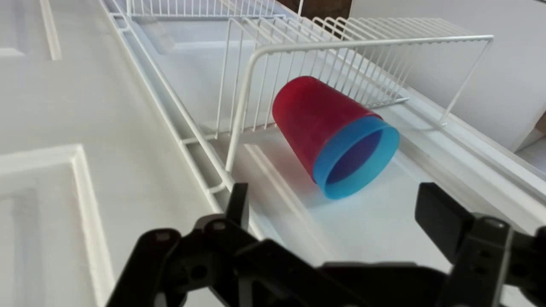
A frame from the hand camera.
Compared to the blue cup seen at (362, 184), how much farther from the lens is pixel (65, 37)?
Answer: 14.6 cm
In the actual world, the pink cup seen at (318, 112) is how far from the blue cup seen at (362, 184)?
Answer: 8.1 cm
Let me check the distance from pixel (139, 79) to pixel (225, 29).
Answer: 24.2 cm
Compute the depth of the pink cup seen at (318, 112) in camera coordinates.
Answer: 25.6 cm
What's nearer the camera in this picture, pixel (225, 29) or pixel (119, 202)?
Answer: pixel (119, 202)
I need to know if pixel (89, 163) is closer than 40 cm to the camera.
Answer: yes
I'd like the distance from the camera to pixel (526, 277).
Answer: 11.3 cm
